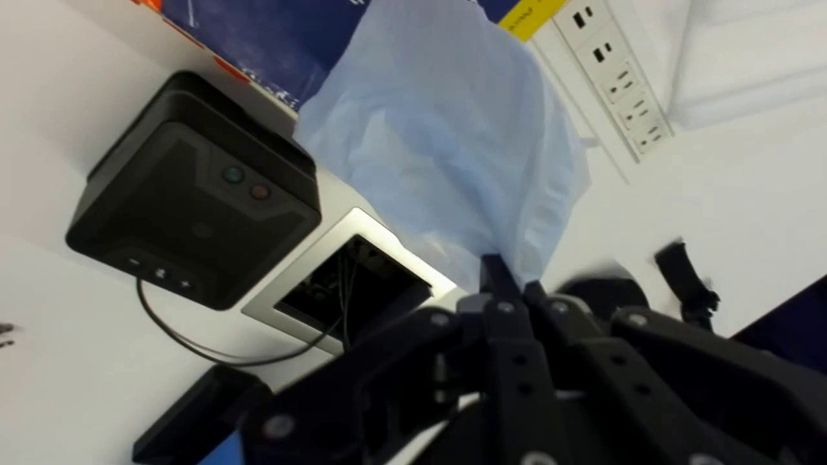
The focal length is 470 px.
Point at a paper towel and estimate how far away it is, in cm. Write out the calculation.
Pixel: (446, 128)
Edges: (385, 222), (530, 52)
Span in pixels = √((530 − 385)² + (222 − 52)²) = 223 px
True span ≈ 7.2 cm
Depth = focal length × true span / span in pixels = 470 × 7.2 / 223 = 15.2 cm
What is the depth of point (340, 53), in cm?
28.8
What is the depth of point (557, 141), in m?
0.148
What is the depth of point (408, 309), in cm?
49.2
